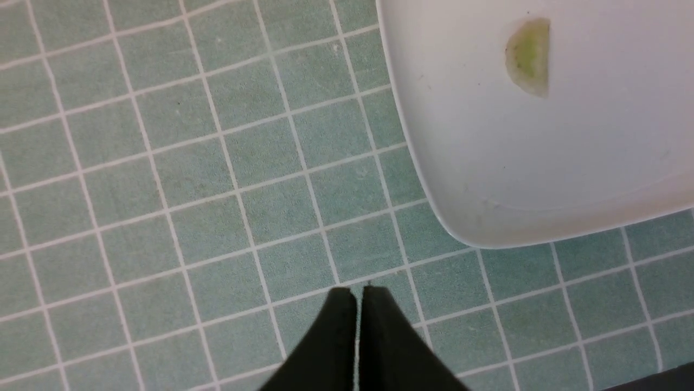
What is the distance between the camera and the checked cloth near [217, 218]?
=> 32.7 cm.
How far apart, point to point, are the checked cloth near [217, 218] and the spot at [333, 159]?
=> 8.6 cm.
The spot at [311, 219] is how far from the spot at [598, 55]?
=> 21.5 cm.
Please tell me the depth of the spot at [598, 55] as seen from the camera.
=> 31.9 cm.
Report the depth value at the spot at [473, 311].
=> 32.8 cm.
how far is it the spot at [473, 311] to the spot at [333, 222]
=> 11.0 cm.
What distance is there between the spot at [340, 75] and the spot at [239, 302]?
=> 16.6 cm.
